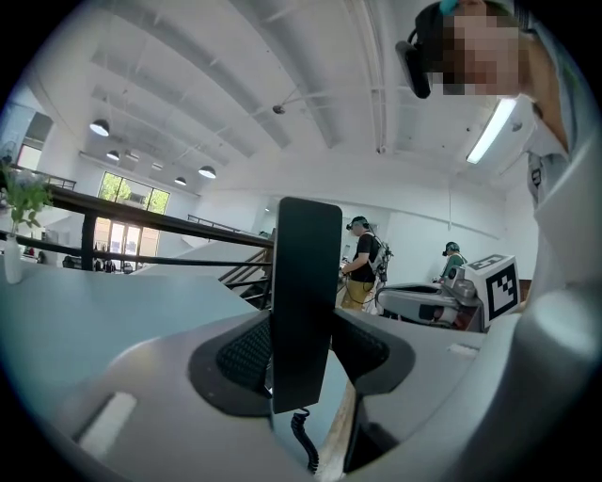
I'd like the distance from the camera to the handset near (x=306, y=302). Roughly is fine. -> approximately 9 centimeters
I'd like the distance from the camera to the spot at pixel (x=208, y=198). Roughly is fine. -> approximately 548 centimeters
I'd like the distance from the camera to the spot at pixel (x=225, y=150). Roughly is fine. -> approximately 406 centimeters
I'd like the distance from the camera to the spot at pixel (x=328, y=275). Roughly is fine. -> approximately 9 centimeters
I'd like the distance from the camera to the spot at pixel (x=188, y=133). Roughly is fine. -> approximately 313 centimeters
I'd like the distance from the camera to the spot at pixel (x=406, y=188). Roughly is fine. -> approximately 228 centimeters
